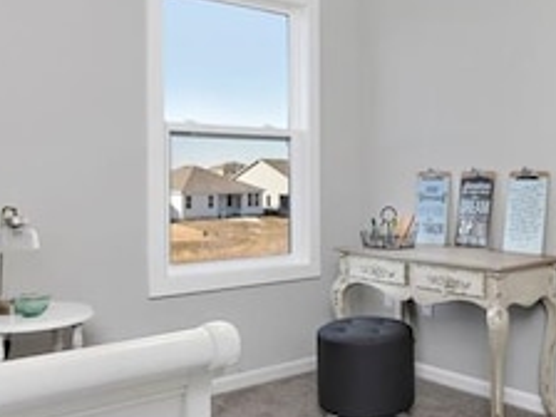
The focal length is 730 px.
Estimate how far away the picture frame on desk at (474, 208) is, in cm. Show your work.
Edges: (478, 169), (471, 248)
True span ≈ 39.5 cm
Span in the image = √((478 − 471)² + (248 − 169)²) = 79 px
Distance = focal length × true span ÷ span in the image = 730 × 39.5 ÷ 79 = 365.0 cm
